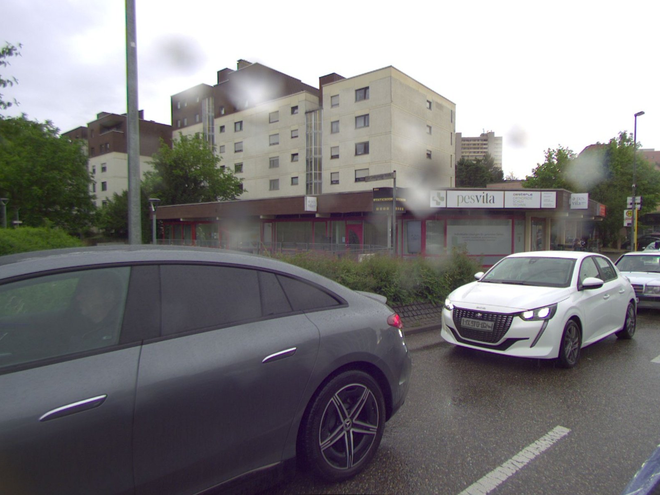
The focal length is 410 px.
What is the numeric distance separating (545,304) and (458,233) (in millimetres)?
17106

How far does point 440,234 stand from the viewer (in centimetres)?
2157

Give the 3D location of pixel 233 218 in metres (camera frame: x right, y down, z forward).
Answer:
(-7.40, -2.14, 31.79)

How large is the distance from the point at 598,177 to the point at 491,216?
26214 mm

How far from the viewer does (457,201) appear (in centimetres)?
2009

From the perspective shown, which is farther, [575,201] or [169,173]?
[169,173]

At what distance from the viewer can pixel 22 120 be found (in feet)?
20.8

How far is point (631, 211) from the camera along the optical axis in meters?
29.9

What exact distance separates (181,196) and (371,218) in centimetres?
2327

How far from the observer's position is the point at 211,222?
111 ft

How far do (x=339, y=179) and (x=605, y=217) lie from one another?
2565 cm

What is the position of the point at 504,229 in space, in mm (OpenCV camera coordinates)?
(9384, -904, 21666)

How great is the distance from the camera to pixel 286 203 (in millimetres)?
26239

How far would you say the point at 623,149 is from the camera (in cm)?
3961

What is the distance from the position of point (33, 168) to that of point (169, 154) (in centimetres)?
1132

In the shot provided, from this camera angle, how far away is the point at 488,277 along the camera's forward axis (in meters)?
6.30

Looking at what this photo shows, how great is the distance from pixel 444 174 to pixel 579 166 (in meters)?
14.3

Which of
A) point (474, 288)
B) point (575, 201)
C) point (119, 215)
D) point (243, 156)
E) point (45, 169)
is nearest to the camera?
point (474, 288)

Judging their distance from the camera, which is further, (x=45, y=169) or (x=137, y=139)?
(x=45, y=169)

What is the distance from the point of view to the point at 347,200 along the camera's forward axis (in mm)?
23044

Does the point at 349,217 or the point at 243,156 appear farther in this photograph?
the point at 243,156

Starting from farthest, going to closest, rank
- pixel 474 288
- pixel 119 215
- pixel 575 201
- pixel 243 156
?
1. pixel 119 215
2. pixel 243 156
3. pixel 575 201
4. pixel 474 288

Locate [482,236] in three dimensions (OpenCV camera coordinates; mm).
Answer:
(8133, -559, 21571)
